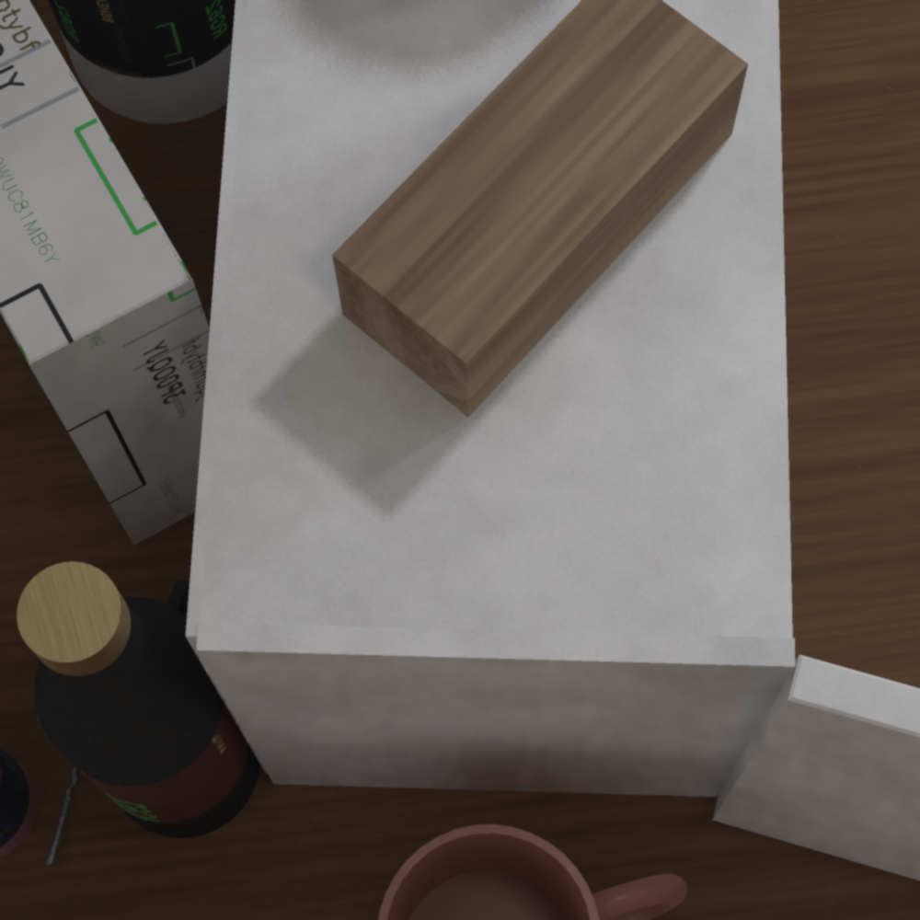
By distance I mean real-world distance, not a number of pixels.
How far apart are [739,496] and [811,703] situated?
0.214ft

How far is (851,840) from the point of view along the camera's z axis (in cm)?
74.5

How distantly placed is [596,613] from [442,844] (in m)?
0.140

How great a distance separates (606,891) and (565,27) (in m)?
0.295

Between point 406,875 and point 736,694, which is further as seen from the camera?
point 406,875

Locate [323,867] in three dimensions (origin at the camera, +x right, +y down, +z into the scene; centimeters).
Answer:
(-5.3, 15.8, 78.7)

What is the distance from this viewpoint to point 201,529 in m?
0.603

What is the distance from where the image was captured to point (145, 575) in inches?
32.55

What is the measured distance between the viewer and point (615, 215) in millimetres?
596

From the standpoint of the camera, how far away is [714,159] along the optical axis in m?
0.641

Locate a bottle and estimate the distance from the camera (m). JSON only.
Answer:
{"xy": [133, 703], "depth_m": 0.633}

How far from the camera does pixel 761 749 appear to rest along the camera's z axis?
652mm

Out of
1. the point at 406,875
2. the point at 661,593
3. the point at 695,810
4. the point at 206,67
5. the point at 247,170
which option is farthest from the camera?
the point at 206,67

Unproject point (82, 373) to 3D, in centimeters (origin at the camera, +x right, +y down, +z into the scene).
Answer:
(-12.5, -2.8, 66.9)

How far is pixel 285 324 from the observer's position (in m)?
0.624

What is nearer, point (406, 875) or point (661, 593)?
point (661, 593)

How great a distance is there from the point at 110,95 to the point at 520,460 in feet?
1.176

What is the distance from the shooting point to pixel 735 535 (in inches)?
23.61

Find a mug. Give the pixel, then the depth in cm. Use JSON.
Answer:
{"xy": [513, 882], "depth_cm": 78.0}
